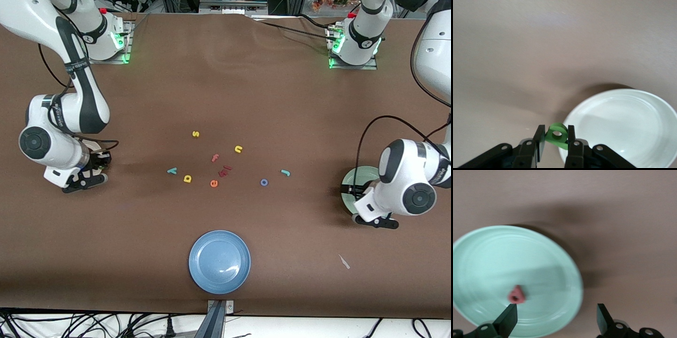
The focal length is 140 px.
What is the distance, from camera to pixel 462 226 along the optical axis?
187mm

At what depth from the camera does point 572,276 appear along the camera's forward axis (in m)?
0.194

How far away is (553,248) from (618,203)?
0.104 meters

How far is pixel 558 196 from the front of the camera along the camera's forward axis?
17.4 cm

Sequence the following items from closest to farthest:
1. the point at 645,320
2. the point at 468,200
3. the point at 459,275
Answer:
the point at 468,200 < the point at 459,275 < the point at 645,320

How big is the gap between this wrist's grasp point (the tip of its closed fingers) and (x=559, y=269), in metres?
0.056

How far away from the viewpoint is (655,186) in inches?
6.71

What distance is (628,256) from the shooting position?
0.206 metres

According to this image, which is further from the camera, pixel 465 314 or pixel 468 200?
pixel 465 314

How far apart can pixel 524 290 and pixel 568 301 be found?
0.239ft

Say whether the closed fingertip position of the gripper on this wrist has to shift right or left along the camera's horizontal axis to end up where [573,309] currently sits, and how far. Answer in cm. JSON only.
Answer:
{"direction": "right", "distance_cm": 2.3}

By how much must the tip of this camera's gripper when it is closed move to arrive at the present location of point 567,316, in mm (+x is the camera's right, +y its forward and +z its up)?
(13, 55, -36)

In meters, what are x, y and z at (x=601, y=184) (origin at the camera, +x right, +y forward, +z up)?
(0.045, 0.169, 0.089)

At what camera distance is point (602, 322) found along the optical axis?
0.129 meters

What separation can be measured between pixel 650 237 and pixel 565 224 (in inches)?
4.92

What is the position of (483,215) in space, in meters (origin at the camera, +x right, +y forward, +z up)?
(-0.113, 0.182, 0.054)

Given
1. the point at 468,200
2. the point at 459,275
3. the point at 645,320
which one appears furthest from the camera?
the point at 645,320

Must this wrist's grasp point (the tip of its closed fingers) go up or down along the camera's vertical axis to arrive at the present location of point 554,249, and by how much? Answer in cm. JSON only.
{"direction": "up", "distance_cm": 7.0}

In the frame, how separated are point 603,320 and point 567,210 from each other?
0.448 feet

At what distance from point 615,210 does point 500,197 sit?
6.00 inches

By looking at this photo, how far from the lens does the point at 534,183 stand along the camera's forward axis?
168 millimetres

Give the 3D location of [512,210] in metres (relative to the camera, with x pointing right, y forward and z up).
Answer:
(-0.071, 0.180, 0.060)

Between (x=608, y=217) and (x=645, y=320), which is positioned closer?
(x=608, y=217)

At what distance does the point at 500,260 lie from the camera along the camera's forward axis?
0.201 m

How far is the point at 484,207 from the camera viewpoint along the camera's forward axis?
0.584 ft

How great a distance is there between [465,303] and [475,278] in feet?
0.143
